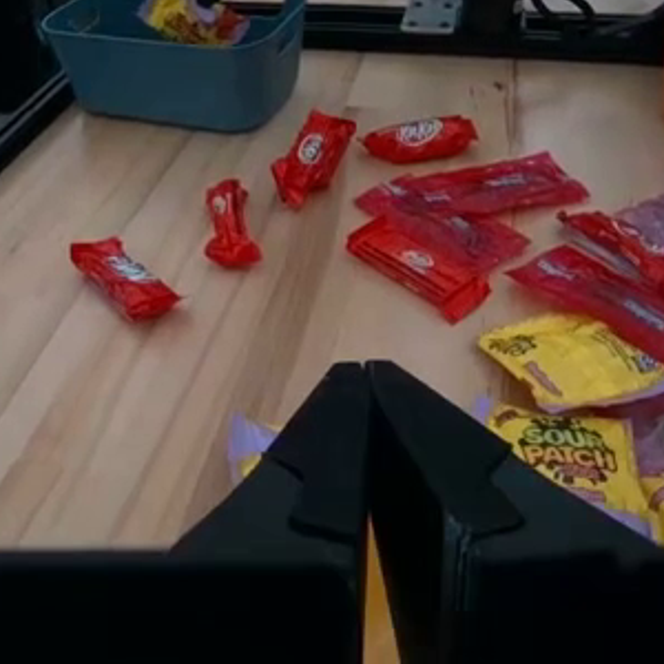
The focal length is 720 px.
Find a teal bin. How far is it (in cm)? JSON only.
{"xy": [149, 78], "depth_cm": 56.6}
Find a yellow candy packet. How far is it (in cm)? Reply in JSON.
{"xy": [578, 450], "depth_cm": 30.8}
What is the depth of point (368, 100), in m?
0.62
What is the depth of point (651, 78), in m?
0.62
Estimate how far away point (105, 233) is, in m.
0.49
